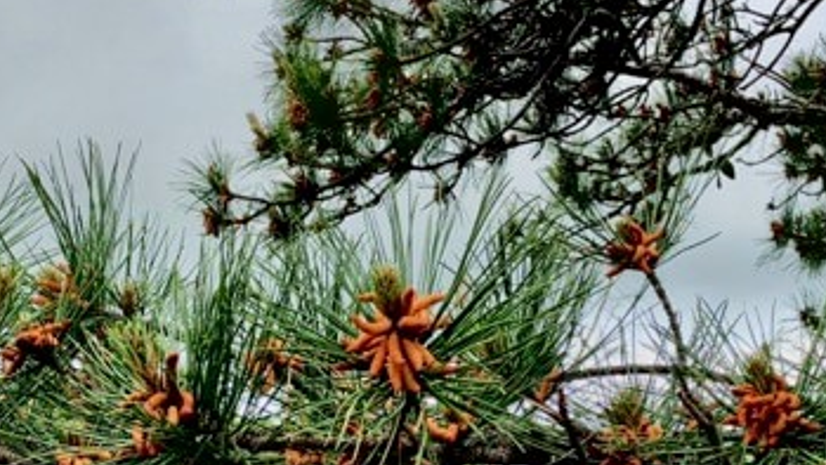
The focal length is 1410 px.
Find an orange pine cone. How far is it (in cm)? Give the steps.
Pixel: (397, 333)
Edge pixels: (390, 270), (402, 393)
Size in pixels = √((402 - 390)² + (393 - 270)²) = 124 px
True size ≈ 6.5 cm
Depth = focal length × true size / size in pixels = 1410 × 6.5 / 124 = 73.9 cm
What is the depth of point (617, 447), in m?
0.957
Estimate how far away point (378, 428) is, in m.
0.829
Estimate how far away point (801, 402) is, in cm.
88.8
